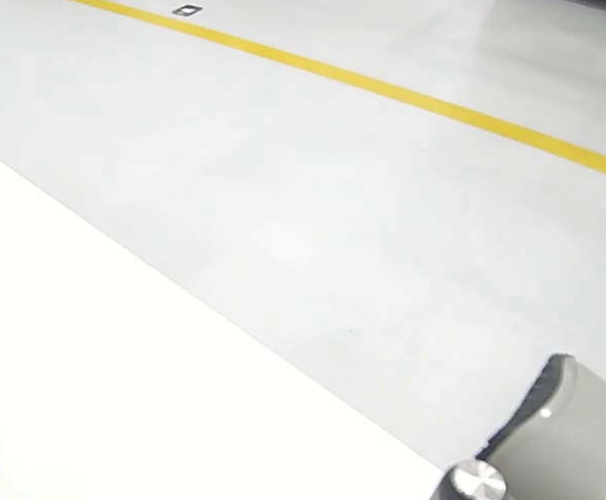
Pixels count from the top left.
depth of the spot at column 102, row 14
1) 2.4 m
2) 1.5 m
1) 2.4 m
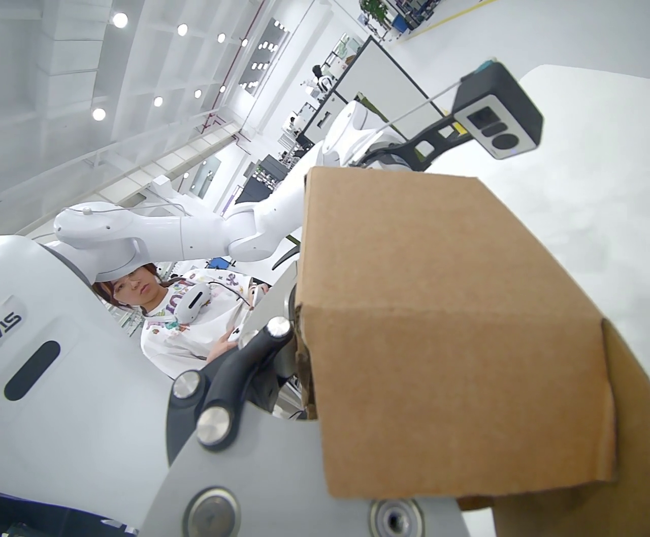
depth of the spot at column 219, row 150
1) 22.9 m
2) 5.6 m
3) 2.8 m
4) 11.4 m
2) 5.6 m
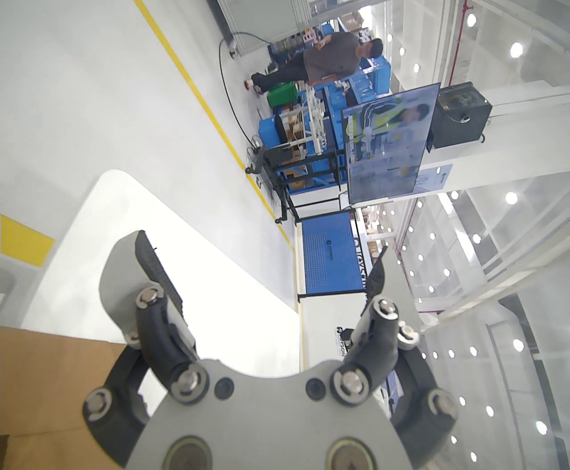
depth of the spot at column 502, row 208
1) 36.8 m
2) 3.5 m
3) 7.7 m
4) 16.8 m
2) 3.5 m
